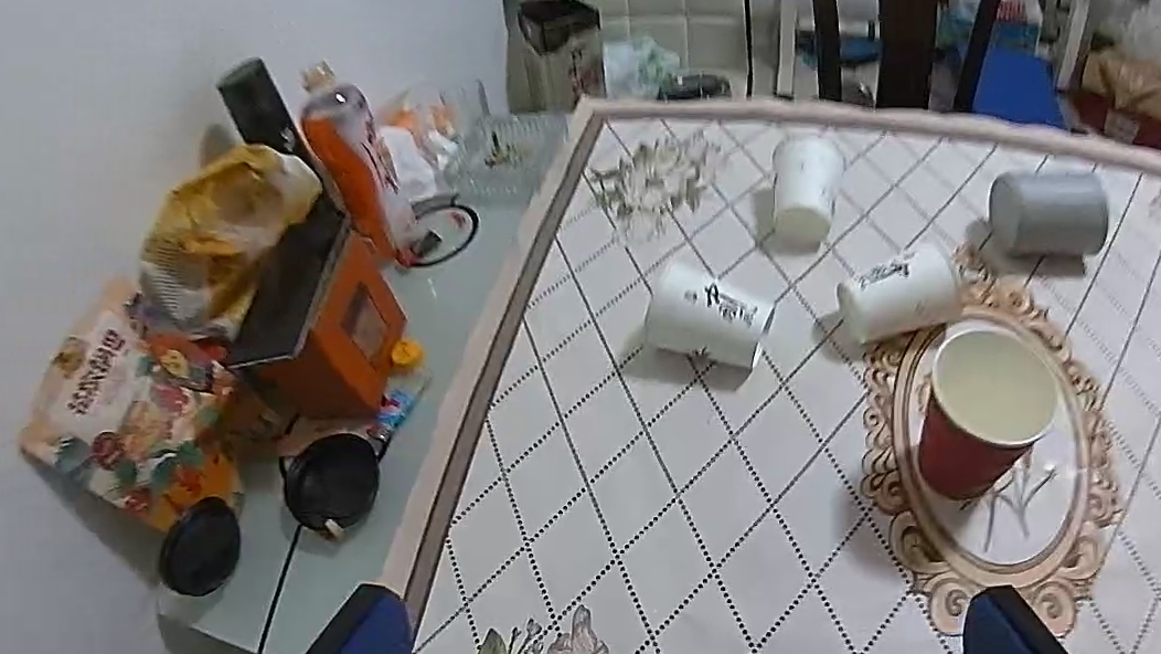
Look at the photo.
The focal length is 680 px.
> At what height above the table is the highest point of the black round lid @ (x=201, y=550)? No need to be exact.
It reaches 8 cm.
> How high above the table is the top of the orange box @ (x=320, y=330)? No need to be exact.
It reaches 13 cm.
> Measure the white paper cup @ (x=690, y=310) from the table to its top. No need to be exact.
It stands 7 cm high.
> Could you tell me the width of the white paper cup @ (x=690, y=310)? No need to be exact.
That'd be about 6 cm.
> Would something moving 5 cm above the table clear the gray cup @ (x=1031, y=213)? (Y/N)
N
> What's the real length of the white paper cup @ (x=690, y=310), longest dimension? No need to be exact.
Looks like 9 cm.
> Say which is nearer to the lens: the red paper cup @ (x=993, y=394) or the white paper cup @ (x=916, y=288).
Looks like the red paper cup.
